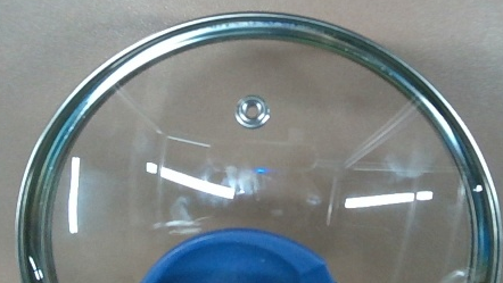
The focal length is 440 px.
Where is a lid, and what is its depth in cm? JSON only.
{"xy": [270, 122], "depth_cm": 20.4}
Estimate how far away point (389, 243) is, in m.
0.206
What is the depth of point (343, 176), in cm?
20.5
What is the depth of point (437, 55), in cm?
22.6
